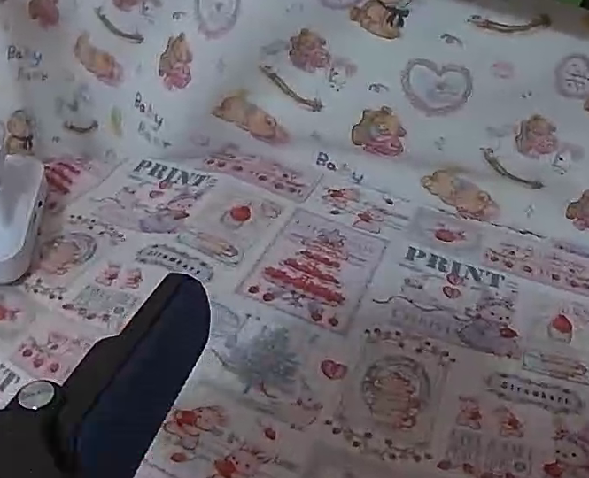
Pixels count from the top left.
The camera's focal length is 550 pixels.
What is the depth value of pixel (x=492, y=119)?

Roughly 0.266 meters from the viewpoint.

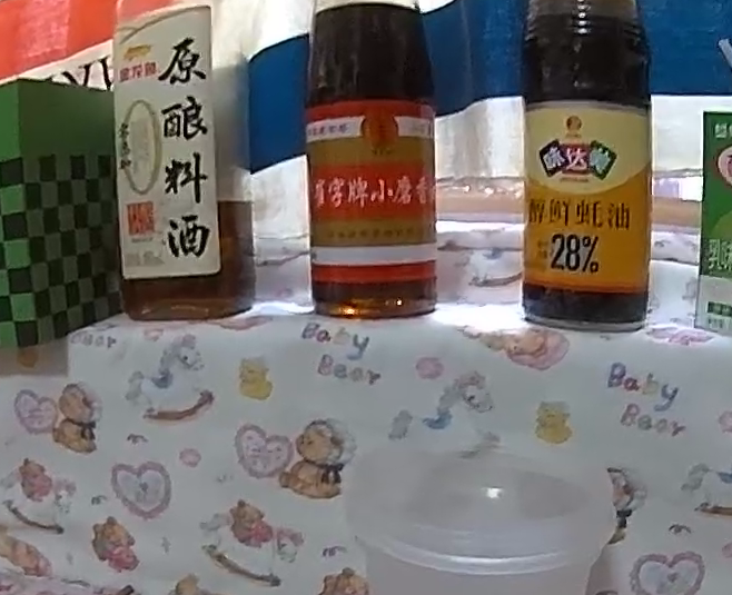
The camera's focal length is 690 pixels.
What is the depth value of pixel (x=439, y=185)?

Roughly 0.353 meters from the viewpoint.

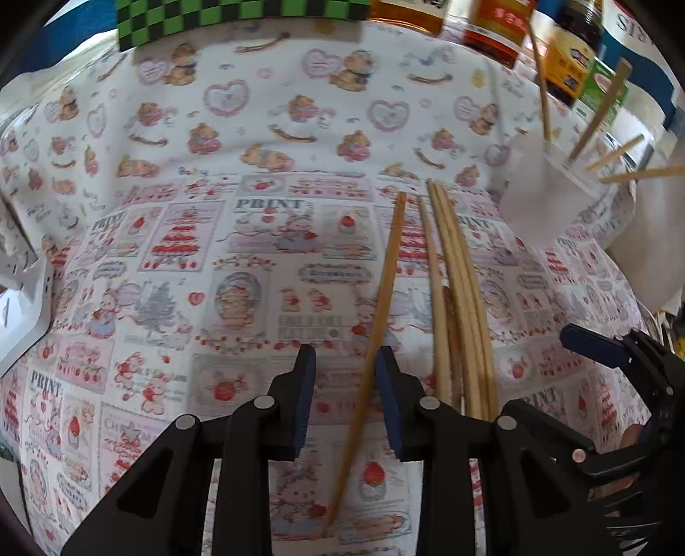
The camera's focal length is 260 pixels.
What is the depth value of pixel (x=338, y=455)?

Roughly 0.104 meters from the viewpoint.

